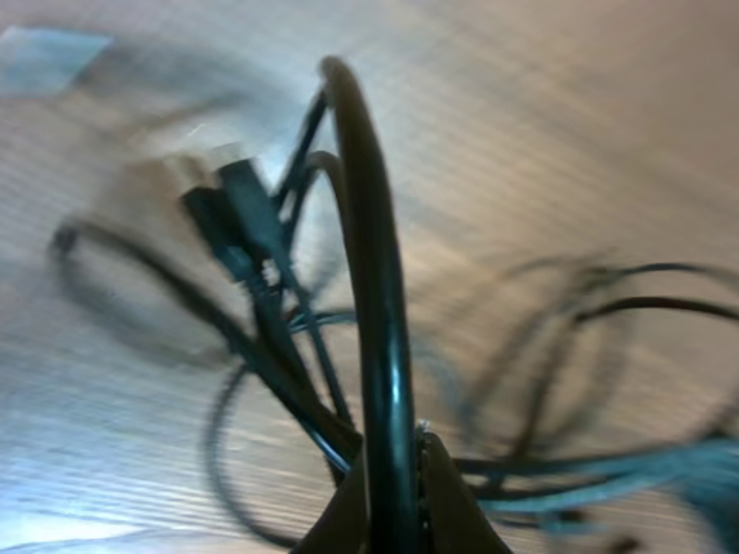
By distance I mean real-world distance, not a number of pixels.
The estimated distance from the point at (102, 336) to the point at (558, 296) is 217 mm.
Going straight from the point at (317, 456) to the point at (627, 136) covers 234 mm.
The point at (317, 456) appears at a camera distance of 235 mm.
In this photo, of the point at (722, 331) and the point at (102, 336), the more distant one is the point at (722, 331).
Between the point at (558, 296) and the point at (19, 363), the nearer to the camera turns out to be the point at (19, 363).
Looking through the camera, the point at (485, 117) is about 232 mm away.
